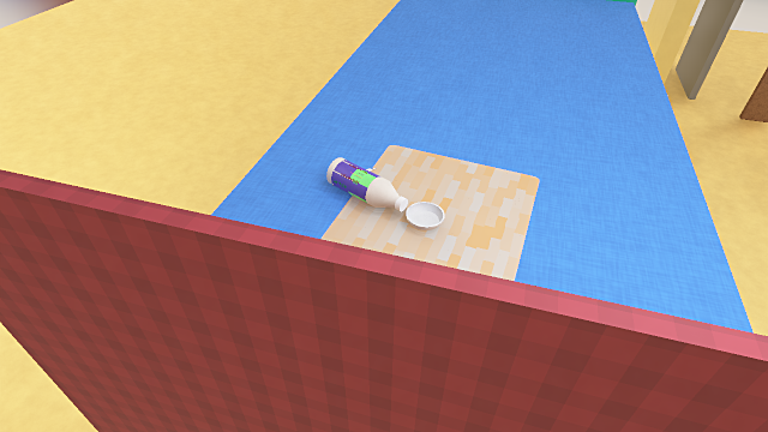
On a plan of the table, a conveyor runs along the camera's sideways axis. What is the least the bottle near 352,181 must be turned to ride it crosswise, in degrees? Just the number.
51
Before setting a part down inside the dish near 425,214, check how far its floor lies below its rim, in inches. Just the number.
0.6
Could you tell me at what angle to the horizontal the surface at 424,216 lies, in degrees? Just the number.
2
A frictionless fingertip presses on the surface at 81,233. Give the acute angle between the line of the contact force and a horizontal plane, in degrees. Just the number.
0
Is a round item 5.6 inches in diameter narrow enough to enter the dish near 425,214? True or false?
False.
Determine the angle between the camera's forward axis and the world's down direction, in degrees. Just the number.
49
